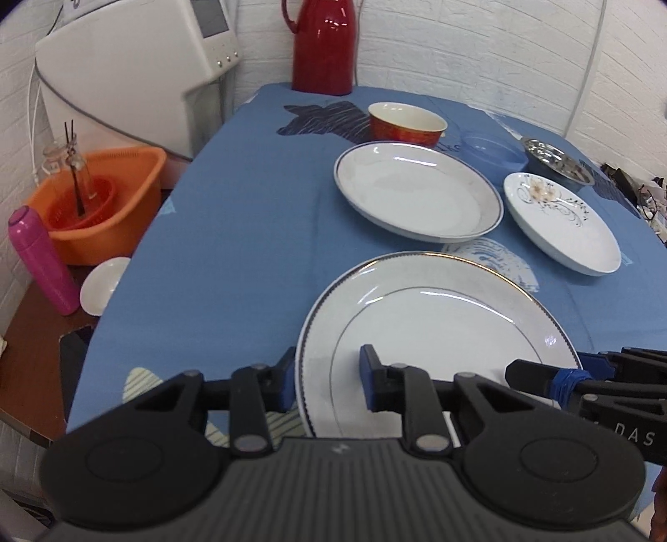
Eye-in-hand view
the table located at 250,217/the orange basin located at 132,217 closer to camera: The table
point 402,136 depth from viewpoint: 35.0 centimeters
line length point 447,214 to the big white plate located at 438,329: 15.9 centimeters
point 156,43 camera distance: 35.7 centimeters
